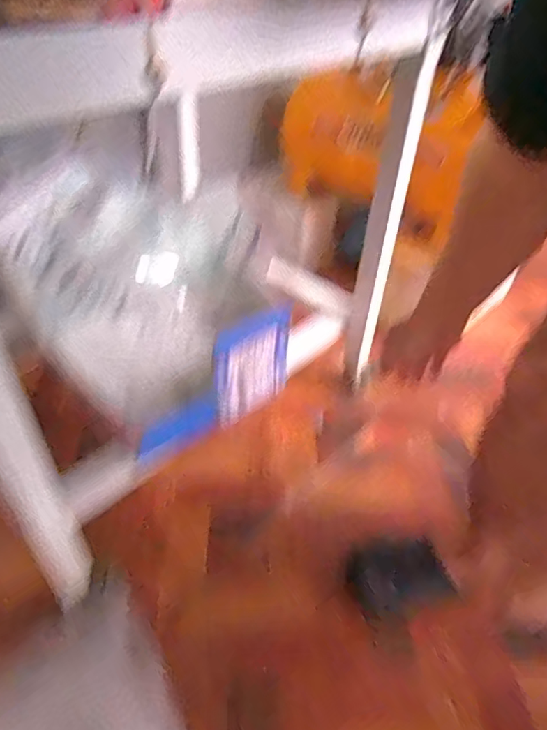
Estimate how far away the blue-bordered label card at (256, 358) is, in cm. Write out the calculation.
Endpoints: (290, 307), (221, 424)
Physical span ≈ 21.3 cm
Apparent span = √((290 − 221)² + (424 − 307)²) = 136 px
Focal length ≈ 500 px
Depth = focal length × physical span ÷ apparent span = 500 × 21.3 ÷ 136 = 78.3 cm
